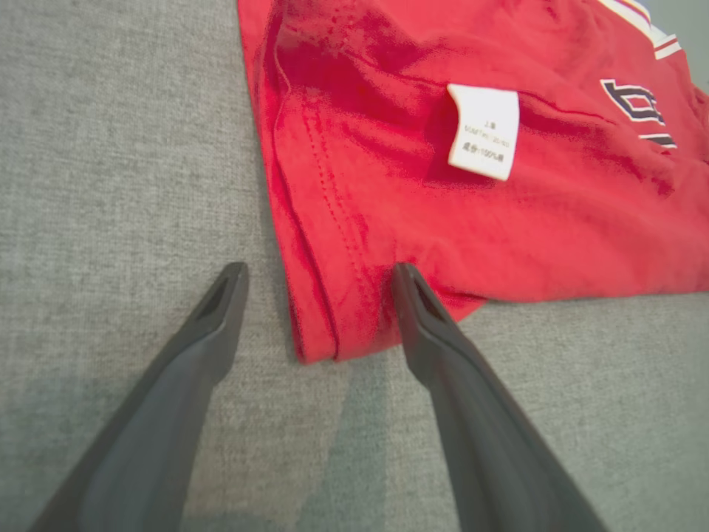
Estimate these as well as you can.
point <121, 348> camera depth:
0.078 m.
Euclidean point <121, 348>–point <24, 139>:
0.057 m.
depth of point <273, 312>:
0.097 m.
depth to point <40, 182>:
0.076 m.
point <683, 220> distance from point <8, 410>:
0.278 m.
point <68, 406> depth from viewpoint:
0.071 m.
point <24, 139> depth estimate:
0.076 m.
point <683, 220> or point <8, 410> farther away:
Point <683, 220>.
